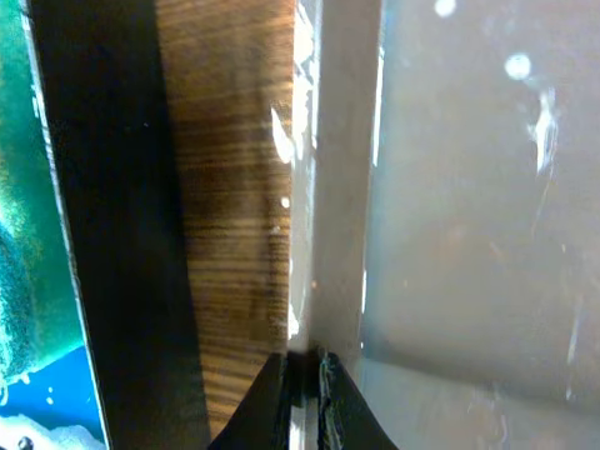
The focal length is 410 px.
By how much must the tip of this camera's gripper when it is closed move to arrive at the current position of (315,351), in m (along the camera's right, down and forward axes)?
(0.003, -0.004, 0.003)

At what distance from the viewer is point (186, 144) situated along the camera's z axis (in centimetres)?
11.3

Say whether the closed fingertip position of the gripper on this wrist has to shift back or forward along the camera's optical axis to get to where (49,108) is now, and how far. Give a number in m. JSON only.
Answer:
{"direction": "back", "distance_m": 0.019}

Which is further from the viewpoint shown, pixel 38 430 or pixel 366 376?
pixel 38 430

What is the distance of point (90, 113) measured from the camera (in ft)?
0.28

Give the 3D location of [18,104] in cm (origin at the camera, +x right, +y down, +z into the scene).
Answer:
(-7.8, -3.3, 11.2)

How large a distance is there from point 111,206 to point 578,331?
106 mm

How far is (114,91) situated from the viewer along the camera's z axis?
91 millimetres

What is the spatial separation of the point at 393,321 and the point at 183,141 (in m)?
0.07

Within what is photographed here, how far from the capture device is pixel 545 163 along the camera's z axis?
0.272 ft

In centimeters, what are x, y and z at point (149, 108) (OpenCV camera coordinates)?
(-3.8, -3.0, 10.3)

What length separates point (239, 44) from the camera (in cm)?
10.2

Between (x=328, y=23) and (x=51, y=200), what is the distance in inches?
3.56

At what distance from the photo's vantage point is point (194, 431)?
123mm

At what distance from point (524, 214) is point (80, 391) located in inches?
6.11

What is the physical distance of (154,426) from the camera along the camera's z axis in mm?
104

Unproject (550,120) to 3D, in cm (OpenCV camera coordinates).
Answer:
(5.1, -2.1, 8.1)

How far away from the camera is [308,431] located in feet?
0.31

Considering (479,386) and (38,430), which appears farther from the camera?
(38,430)

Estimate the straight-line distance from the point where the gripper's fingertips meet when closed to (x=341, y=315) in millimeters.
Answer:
17

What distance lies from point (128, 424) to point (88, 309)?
0.03 m

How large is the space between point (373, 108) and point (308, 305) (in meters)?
0.05

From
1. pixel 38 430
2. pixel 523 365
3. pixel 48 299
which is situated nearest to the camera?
pixel 523 365

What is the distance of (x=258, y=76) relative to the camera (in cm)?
10.2

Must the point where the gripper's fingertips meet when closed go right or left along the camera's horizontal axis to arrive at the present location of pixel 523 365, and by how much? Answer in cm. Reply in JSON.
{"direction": "right", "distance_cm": 5.1}

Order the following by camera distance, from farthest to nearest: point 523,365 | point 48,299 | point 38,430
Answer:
point 38,430
point 48,299
point 523,365

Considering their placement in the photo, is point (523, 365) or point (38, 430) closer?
point (523, 365)
